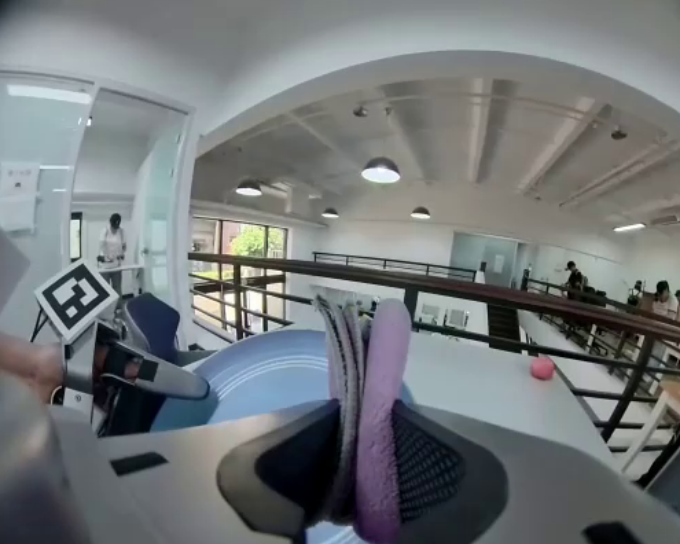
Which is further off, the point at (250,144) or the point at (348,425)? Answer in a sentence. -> The point at (250,144), it's more distant.
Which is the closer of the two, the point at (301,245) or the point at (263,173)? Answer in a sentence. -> The point at (263,173) is the nearer one.
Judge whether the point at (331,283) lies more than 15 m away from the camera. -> no
